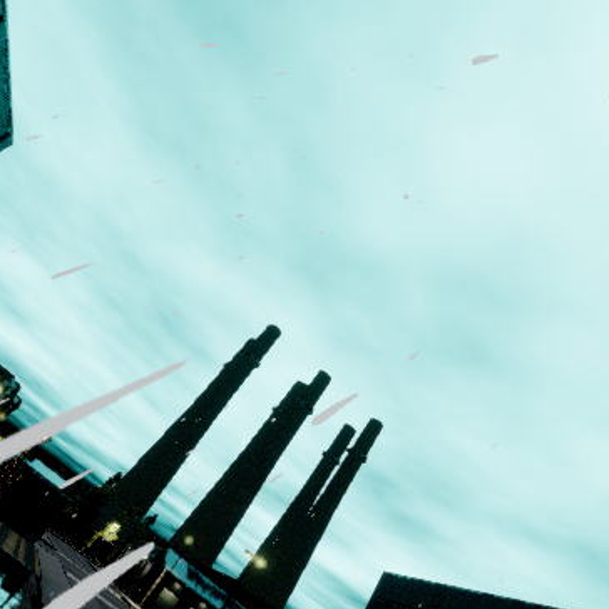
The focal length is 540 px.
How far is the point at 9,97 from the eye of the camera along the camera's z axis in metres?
26.4

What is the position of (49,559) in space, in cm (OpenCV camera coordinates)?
(-1955, 1989, 4203)

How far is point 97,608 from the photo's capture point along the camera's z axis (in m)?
37.0

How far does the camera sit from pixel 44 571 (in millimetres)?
31849

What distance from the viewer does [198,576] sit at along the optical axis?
7941cm

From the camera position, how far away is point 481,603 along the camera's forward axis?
37.7 meters

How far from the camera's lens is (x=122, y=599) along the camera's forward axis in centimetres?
6689

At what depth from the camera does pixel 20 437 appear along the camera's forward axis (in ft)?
1.53

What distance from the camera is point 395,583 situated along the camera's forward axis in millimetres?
47020

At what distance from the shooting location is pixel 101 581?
75 cm
